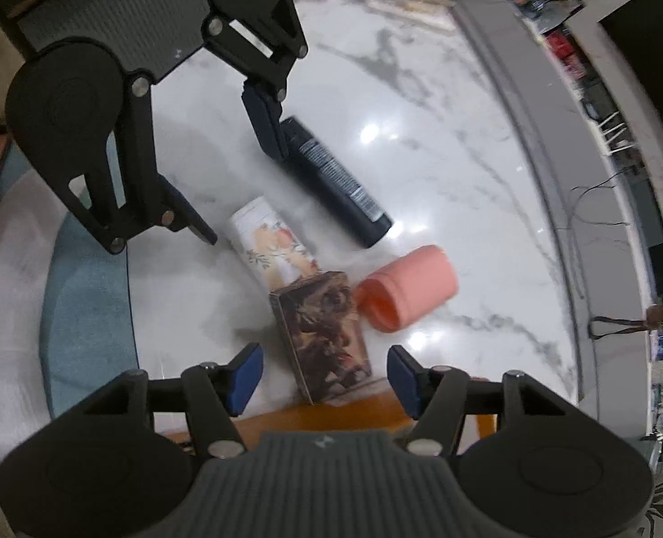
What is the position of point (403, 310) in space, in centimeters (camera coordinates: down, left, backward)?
(3.1, -5.5, -25.4)

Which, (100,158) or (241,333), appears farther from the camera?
(241,333)

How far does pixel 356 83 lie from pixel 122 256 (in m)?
0.32

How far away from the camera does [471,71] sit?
514mm

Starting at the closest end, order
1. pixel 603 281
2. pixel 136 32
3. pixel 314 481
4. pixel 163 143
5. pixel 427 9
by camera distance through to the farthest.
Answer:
pixel 314 481 < pixel 136 32 < pixel 163 143 < pixel 427 9 < pixel 603 281

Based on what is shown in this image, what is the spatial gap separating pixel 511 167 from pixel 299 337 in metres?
0.45

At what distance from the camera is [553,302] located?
0.44 m

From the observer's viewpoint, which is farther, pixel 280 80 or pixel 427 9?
pixel 427 9

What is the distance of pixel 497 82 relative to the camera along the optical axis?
1447 mm

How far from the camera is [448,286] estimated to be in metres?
0.28

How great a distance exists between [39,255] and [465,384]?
10.94 inches

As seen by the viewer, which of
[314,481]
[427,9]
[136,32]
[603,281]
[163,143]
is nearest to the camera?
[314,481]

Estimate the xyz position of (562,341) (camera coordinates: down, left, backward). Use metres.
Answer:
(0.114, -0.367, -0.437)

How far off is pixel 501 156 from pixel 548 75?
145.5cm

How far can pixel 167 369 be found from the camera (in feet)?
0.72

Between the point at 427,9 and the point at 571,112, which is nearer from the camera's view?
the point at 427,9

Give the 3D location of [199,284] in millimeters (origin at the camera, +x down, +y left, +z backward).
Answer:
(12, 100, -244)

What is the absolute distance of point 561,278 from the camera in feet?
1.54

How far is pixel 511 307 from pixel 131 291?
1.366ft

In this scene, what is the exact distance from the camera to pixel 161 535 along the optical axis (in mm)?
30

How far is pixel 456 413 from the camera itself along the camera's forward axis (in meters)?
0.07

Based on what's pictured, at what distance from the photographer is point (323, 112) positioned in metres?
0.34

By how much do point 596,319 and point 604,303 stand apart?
91 mm
